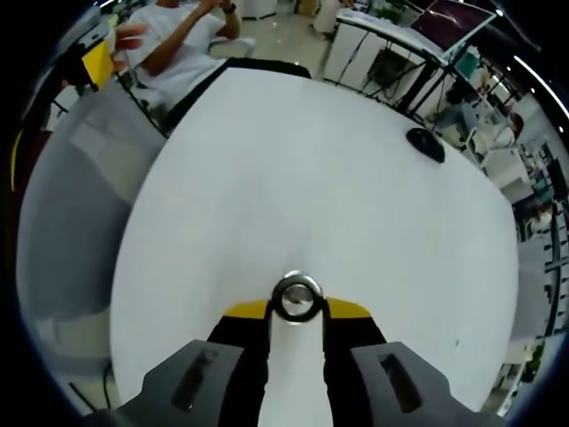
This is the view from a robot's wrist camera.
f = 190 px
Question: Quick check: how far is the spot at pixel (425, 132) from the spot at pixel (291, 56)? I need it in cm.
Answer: approx 225 centimetres

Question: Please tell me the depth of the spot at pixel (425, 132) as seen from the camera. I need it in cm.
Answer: The camera is 28 centimetres from the spot at pixel (425, 132).

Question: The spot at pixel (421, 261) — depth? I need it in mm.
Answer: Its depth is about 227 millimetres.

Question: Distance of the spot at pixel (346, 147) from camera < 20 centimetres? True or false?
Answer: False

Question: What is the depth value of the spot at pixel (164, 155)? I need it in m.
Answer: 0.23 metres or so.

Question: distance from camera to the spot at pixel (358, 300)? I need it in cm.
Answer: Roughly 20 centimetres.

